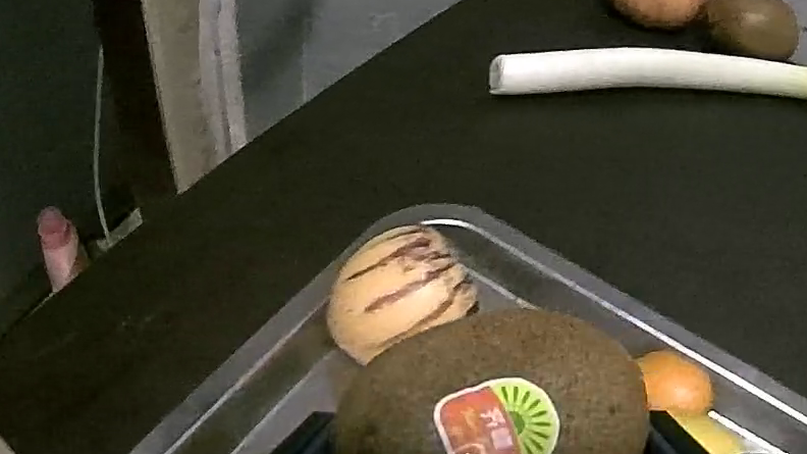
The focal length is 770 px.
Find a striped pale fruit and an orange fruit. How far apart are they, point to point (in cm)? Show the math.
Striped pale fruit: pixel (402, 292), depth ≈ 25.9 cm
Orange fruit: pixel (676, 381), depth ≈ 27.0 cm
Gap in the image plane ≈ 10.2 cm
Depth gap = 27.0 - 25.9 = 1.1 cm
Total distance = sqrt(gap in the image plane^2 + depth gap^2) = sqrt(10.2^2 + 1.1^2) = 10.3 cm
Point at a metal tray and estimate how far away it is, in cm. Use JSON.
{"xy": [563, 258], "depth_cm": 32.3}
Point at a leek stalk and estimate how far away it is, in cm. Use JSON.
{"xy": [670, 72], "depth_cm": 42.9}
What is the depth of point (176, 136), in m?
0.742
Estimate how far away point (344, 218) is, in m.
0.341
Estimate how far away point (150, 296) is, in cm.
29.5
